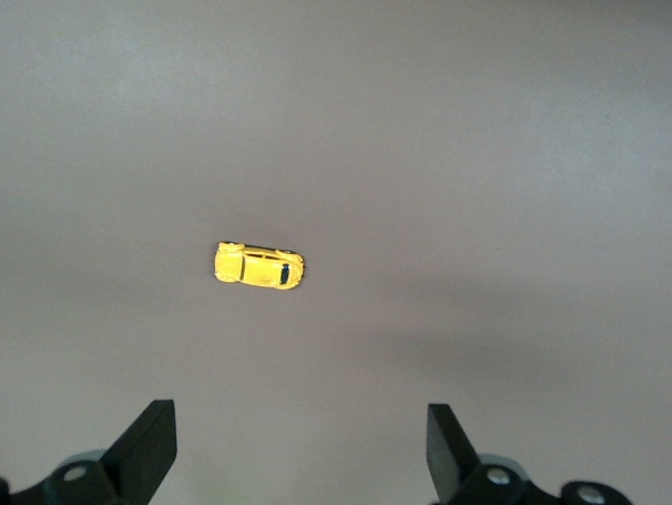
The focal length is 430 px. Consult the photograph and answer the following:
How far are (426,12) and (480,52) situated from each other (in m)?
0.076

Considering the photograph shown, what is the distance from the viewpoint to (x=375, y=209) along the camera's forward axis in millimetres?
524

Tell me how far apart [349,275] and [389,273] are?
50 millimetres

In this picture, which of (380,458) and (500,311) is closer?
(500,311)

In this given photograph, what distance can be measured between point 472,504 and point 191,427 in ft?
1.869

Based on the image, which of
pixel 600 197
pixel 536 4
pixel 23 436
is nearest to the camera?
pixel 536 4

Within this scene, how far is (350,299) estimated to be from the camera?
0.548m

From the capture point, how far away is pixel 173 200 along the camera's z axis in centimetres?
51.7

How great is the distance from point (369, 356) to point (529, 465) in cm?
28.6

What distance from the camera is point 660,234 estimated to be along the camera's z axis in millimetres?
536

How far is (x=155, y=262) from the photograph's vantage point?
1.748ft

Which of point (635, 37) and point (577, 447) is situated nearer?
point (635, 37)

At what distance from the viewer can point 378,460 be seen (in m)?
0.599

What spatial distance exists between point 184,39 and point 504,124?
379 millimetres

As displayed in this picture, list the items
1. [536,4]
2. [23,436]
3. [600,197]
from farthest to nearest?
[23,436] → [600,197] → [536,4]

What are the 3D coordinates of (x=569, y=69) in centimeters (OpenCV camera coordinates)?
(26.8, -21.1, 49.3)

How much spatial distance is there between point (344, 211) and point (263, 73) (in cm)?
18.3

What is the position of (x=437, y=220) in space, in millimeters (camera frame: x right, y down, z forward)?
(124, -39, 528)

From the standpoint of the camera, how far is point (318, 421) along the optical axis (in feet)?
1.916

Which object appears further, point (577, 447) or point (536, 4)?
point (577, 447)

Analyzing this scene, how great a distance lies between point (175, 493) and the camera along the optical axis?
0.605 metres

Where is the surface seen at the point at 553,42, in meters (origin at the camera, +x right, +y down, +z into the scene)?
(0.247, -0.238, 0.486)

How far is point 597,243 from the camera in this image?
0.537 metres
